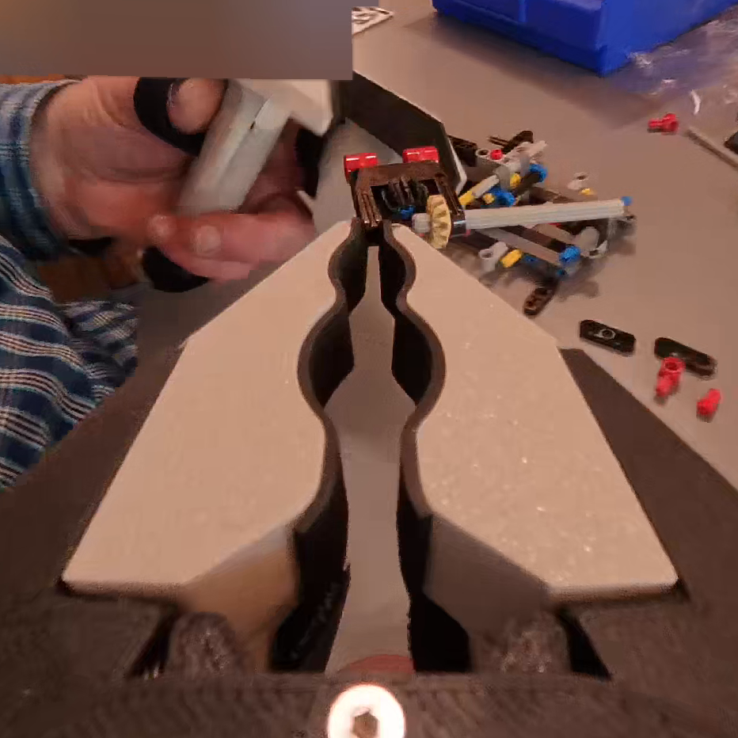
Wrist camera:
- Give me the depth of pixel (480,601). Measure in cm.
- Depth: 7.4 centimeters.
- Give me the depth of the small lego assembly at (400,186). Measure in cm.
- Depth: 15.4 centimeters.
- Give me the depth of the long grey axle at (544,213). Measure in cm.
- Depth: 27.1 centimeters.
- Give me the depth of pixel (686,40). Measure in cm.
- Depth: 39.9 centimeters.
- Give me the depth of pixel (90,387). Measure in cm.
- Depth: 28.4 centimeters.
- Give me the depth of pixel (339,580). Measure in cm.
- Depth: 22.5 centimeters.
